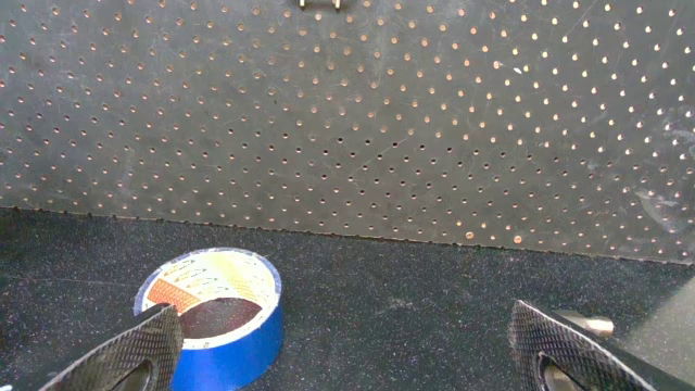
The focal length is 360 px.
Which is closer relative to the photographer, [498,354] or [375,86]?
[498,354]

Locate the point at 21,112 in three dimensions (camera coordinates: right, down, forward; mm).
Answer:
(-316, -84, 341)

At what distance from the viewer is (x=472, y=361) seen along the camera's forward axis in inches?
10.29

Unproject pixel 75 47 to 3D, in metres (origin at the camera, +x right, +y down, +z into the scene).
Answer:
(-0.240, -0.134, 0.310)

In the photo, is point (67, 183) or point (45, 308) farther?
point (67, 183)

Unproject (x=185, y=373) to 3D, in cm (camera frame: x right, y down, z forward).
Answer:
(-9.5, 10.1, 20.5)

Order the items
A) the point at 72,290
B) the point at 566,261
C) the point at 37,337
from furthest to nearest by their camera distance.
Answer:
the point at 566,261 → the point at 72,290 → the point at 37,337

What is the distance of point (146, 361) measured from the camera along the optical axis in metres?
0.078

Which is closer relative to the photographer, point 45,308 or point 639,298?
point 45,308

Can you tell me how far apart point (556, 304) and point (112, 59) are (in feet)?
1.484

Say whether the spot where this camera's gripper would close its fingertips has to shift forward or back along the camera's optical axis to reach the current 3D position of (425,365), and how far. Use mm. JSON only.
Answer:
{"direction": "forward", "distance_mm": 159}

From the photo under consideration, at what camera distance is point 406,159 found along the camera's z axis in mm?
340

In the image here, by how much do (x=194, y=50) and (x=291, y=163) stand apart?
129 mm

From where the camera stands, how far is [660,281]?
349mm

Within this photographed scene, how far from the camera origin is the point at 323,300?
30.2cm

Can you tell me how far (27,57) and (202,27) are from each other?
0.167m

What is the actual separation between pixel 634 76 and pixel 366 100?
226mm

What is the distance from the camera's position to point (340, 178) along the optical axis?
354 mm

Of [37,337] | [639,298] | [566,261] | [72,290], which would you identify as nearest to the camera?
[37,337]

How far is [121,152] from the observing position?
0.358 metres

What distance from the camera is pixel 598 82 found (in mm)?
299

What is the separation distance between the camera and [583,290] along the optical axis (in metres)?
0.332

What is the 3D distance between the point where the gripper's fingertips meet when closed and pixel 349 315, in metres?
0.203

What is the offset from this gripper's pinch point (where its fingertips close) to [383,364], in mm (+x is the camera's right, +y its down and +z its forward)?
(26, 90, 157)

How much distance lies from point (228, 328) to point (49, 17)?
301 millimetres

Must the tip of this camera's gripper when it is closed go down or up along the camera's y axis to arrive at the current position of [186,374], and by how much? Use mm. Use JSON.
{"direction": "down", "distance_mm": 73}

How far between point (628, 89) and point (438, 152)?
0.545 ft
